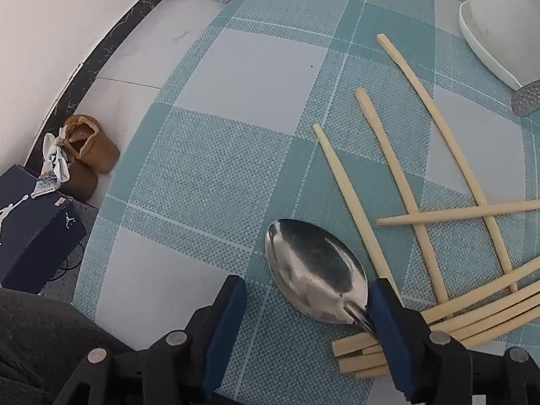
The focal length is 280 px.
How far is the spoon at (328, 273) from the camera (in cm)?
11.3
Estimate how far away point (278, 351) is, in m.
0.116
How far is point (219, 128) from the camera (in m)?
0.140
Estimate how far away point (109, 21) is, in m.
0.586
